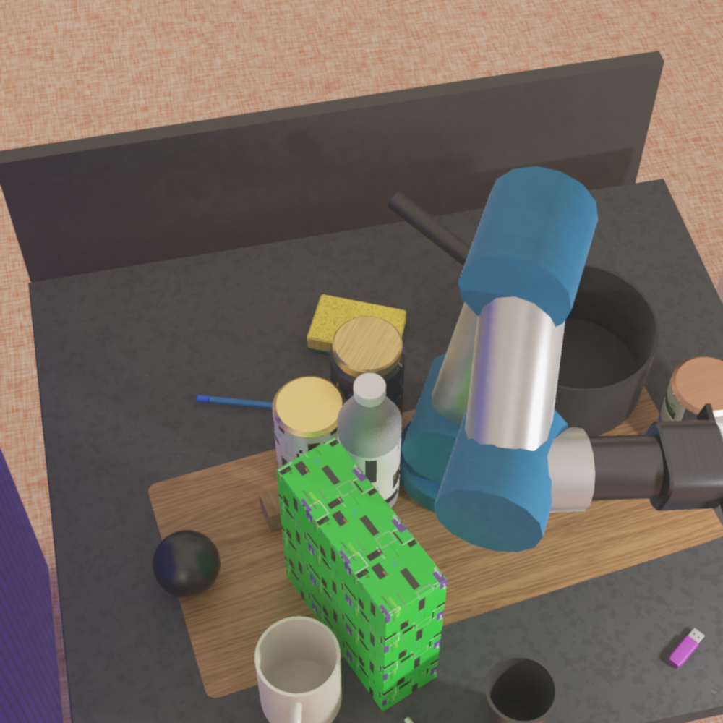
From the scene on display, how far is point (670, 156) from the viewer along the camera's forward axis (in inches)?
105.71

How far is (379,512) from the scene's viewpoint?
1.19 metres

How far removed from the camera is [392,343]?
54.03 inches

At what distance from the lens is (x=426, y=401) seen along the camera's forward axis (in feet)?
4.45

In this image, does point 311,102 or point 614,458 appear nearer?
point 614,458

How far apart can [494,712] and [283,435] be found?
13.54 inches

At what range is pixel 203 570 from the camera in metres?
1.32

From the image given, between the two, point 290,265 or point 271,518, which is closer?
point 271,518

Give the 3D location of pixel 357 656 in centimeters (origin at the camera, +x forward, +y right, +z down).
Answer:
(127.9, -0.4, 27.5)

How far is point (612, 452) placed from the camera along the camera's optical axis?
1.17m

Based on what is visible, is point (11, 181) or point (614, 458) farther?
point (11, 181)

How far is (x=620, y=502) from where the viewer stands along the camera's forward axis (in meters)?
1.43

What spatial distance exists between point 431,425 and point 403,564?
204 millimetres

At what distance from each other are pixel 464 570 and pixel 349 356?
0.25 metres

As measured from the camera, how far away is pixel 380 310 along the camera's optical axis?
60.78 inches

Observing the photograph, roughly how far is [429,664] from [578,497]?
238 millimetres

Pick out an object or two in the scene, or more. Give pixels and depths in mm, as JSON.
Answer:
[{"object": "ball", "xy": [186, 563], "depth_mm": 1317}, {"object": "bottle", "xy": [373, 434], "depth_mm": 1303}]

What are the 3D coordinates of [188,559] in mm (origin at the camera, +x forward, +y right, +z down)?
(1319, -167, 191)
